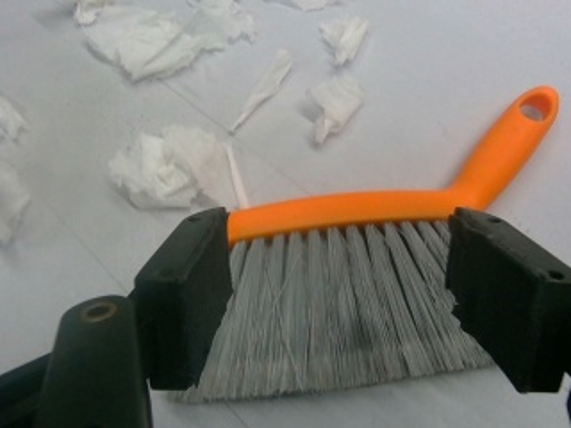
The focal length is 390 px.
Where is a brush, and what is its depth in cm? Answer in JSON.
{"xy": [293, 298], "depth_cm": 15.3}
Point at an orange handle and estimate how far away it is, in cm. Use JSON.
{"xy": [505, 147], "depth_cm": 19.2}
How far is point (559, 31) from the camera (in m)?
0.265
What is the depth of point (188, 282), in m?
0.070
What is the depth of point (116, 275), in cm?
17.0
